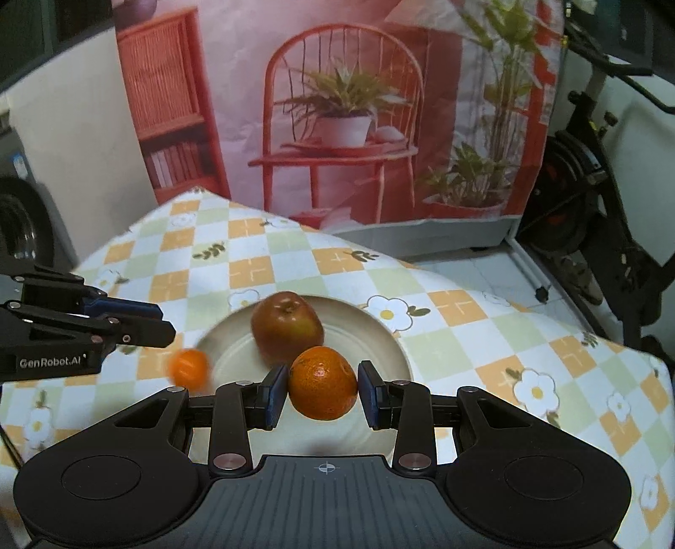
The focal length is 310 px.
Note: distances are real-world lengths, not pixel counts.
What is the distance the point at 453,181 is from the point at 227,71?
73.2cm

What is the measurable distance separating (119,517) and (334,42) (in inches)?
32.59

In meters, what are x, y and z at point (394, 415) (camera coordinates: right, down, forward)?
(0.024, 0.040, 0.098)

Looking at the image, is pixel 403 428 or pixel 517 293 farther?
pixel 517 293

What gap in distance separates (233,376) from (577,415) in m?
0.347

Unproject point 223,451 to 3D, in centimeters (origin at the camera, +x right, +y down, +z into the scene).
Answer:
(-2.2, 3.4, 6.1)

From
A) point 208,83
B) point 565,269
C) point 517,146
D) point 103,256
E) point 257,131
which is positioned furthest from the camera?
point 565,269

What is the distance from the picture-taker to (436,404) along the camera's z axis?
87 mm

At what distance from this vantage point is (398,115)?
72.8 centimetres

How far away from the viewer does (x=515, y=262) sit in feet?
3.725

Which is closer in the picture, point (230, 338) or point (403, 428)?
point (403, 428)

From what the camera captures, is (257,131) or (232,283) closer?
(232,283)

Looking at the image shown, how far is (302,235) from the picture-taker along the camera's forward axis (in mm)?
451

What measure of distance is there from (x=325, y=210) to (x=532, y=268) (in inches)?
33.50

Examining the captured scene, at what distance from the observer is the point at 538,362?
10.82 inches

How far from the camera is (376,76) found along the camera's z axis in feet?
2.102

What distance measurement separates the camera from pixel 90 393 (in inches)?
10.37

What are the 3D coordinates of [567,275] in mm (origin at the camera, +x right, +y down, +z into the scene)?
(1010, -85, 1013)

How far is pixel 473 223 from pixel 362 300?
89.4 centimetres

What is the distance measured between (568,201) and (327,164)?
0.864m

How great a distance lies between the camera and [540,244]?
105.1 cm

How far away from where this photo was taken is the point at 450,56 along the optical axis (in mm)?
605

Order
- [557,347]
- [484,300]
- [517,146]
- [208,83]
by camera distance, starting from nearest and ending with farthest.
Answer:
[557,347] < [484,300] < [208,83] < [517,146]
